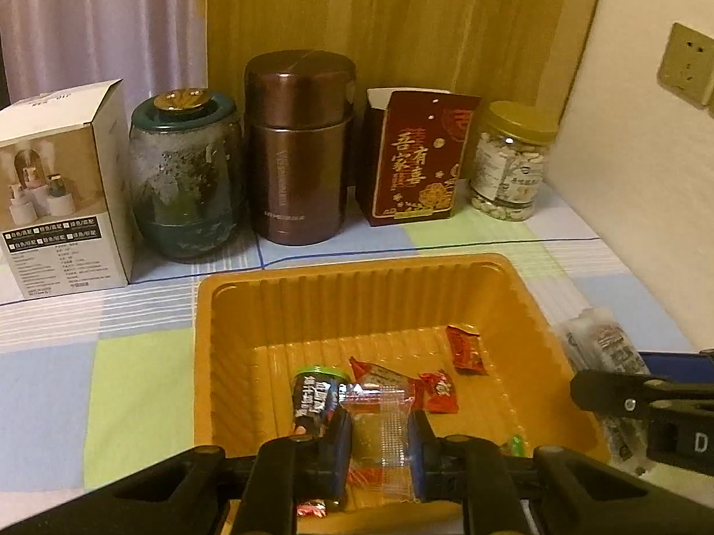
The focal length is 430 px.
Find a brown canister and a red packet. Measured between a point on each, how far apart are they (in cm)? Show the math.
Brown canister: pixel (298, 91), depth: about 34.7 cm
Red packet: pixel (465, 343), depth: about 36.8 cm
Offset across the image: about 27.0 cm
Depth offset = 36.8 - 34.7 = 2.1 cm
Distance = sqrt(offset across the image^2 + depth offset^2) = sqrt(27.0^2 + 2.1^2) = 27.1 cm
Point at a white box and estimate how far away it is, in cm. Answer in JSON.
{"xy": [48, 161], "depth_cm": 26.2}
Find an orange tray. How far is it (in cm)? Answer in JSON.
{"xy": [263, 326], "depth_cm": 35.1}
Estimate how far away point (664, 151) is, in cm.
42.7
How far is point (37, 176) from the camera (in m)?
0.27
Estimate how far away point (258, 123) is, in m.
0.37
